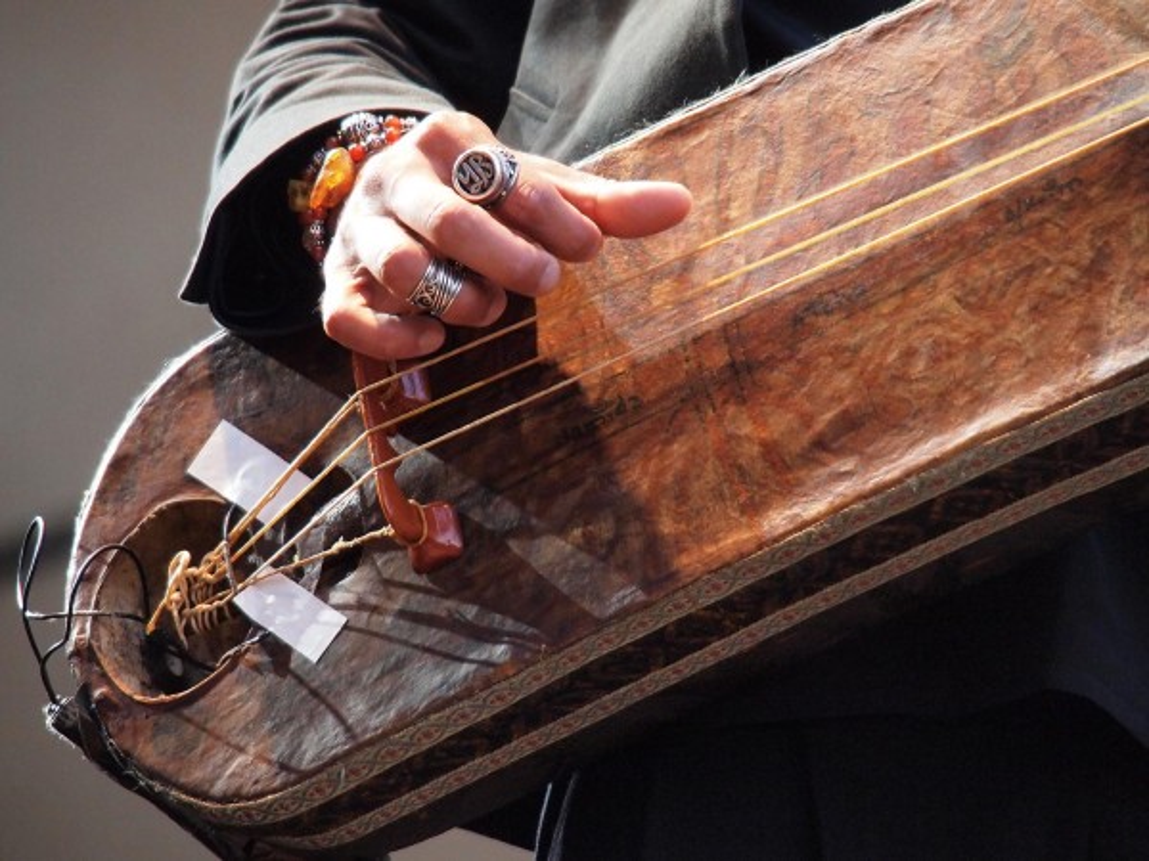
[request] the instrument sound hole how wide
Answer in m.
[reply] 0.076
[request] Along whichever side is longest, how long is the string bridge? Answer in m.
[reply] 0.078
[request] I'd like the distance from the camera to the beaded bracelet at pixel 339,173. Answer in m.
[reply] 1.014
